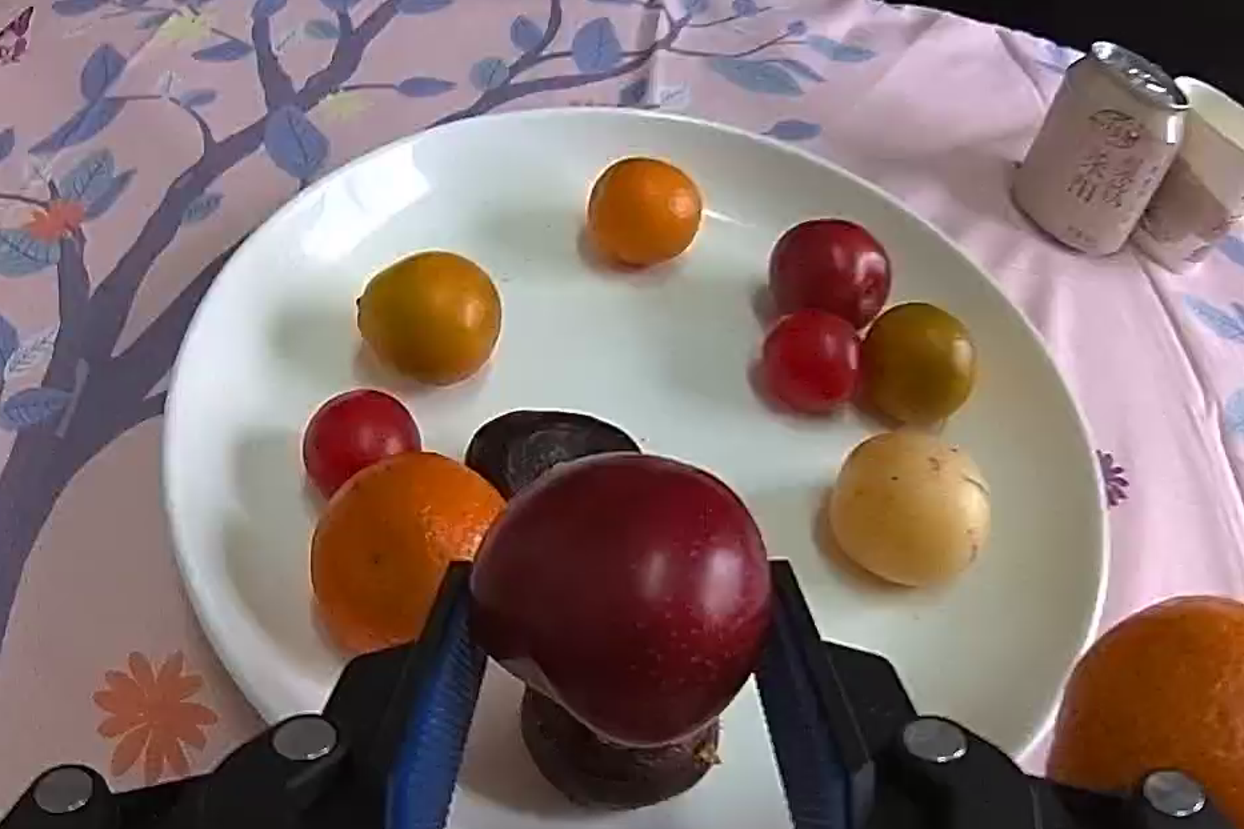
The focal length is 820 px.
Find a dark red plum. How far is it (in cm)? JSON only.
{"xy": [628, 593], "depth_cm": 9.6}
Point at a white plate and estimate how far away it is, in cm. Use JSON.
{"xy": [1028, 359], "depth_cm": 24.1}
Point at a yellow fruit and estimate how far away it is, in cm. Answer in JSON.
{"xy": [910, 507], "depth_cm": 19.2}
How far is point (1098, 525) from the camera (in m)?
0.195
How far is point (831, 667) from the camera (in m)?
0.092
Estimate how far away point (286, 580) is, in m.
0.175
